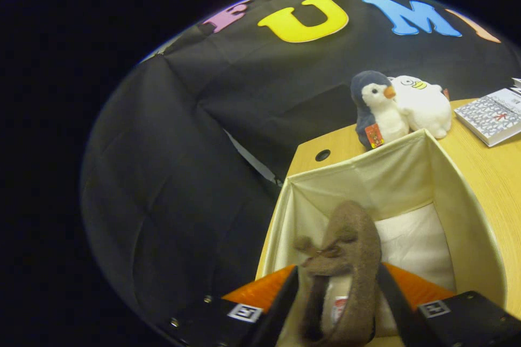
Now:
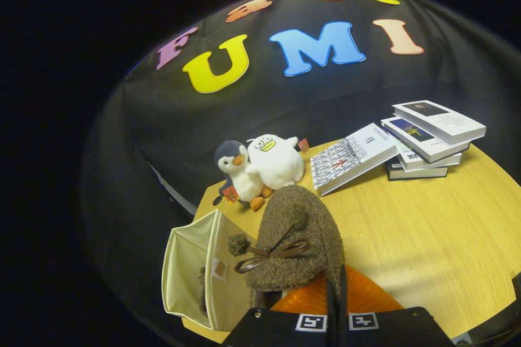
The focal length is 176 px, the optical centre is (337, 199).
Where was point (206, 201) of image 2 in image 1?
[303, 158]
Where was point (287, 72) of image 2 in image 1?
[395, 30]
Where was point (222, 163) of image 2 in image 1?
[369, 91]
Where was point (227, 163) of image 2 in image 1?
[377, 92]
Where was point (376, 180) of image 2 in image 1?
out of view
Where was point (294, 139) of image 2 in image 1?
[439, 87]
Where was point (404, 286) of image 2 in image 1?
out of view
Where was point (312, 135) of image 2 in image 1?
hidden
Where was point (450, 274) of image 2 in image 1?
out of view
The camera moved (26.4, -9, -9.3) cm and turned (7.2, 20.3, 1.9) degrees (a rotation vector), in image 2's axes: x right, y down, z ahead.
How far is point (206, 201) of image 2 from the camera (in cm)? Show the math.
In image 1: (303, 158)
Lens distortion: too large to triangulate
Depth by eye ≈ 62.8 cm
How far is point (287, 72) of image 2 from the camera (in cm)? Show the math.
In image 1: (395, 30)
Lens distortion: too large to triangulate
Depth by eye ≈ 50.5 cm
